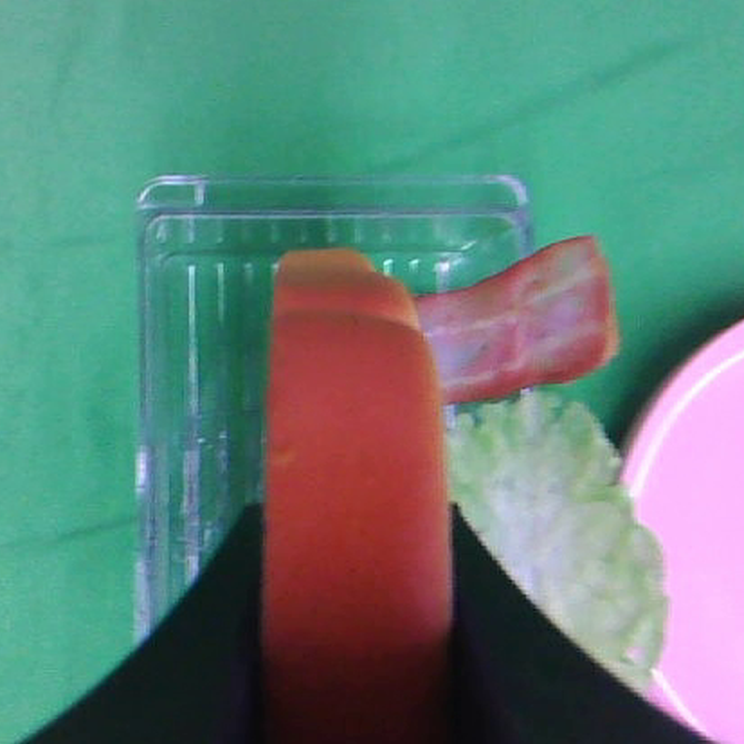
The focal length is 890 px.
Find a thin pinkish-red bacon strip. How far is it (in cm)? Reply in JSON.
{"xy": [535, 323], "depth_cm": 29.6}
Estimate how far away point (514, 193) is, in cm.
35.5
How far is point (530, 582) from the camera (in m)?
0.301
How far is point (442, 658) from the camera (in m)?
0.085
